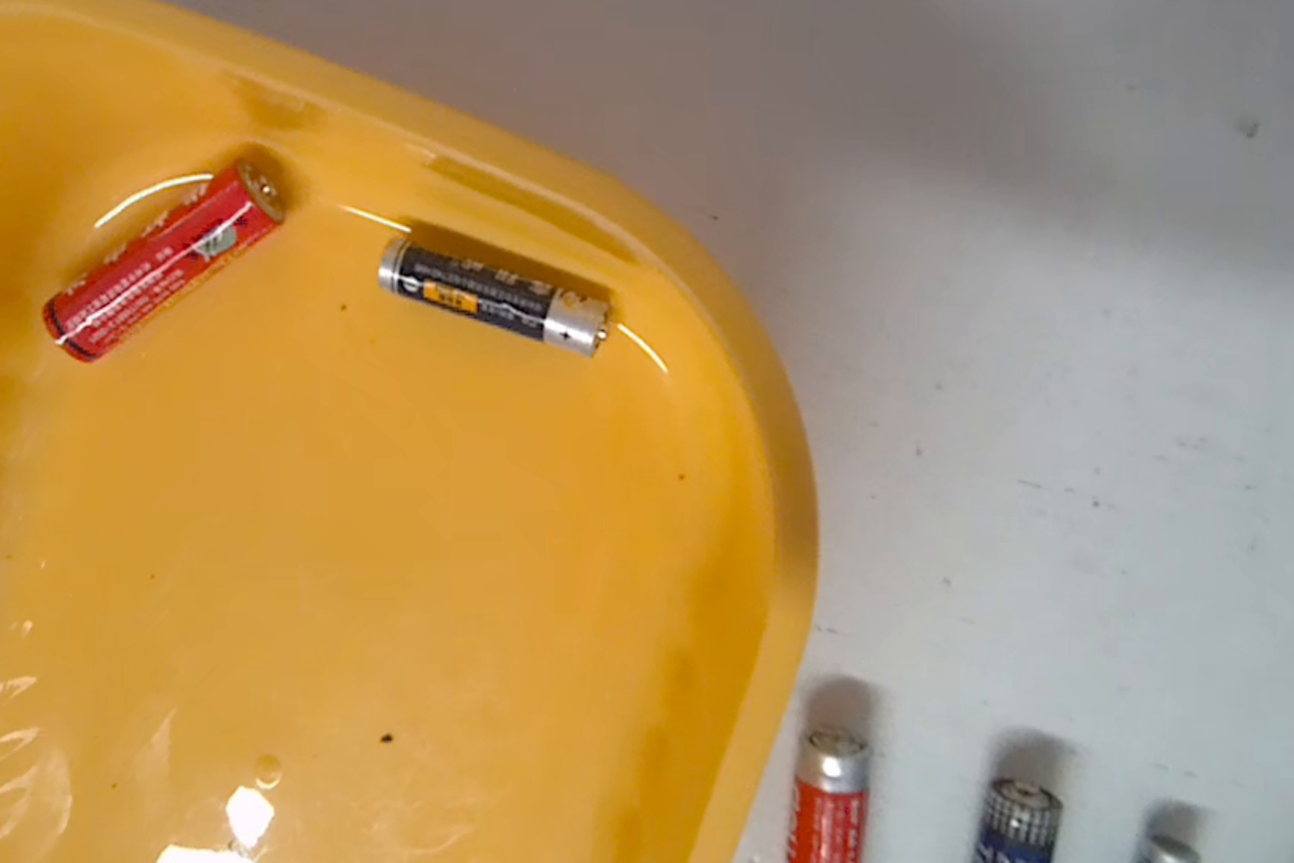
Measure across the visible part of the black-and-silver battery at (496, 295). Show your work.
True size ≈ 4.3 cm
Edges: (382, 258), (606, 332)
Size in pixels = √((606 − 382)² + (332 − 258)²) = 236 px
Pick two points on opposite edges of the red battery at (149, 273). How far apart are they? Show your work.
True size ≈ 4.9 cm
Edges: (59, 342), (272, 181)
Size in pixels = √((272 − 59)² + (342 − 181)²) = 267 px
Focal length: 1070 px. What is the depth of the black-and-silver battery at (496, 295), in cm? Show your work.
Distance from the camera = focal length × true size ÷ size in pixels = 1070 × 4.3 ÷ 236 = 19.5 cm
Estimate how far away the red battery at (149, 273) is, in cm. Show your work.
Distance from the camera = focal length × true size ÷ size in pixels = 1070 × 4.9 ÷ 267 = 19.6 cm
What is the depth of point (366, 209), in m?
0.202
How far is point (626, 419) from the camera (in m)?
0.200
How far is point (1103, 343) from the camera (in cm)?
19.4
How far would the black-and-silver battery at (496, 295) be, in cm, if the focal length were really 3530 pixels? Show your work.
Distance from the camera = focal length × true size ÷ size in pixels = 3530 × 4.3 ÷ 236 = 64.3 cm
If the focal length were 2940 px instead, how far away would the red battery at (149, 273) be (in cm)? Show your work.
Distance from the camera = focal length × true size ÷ size in pixels = 2940 × 4.9 ÷ 267 = 54.0 cm
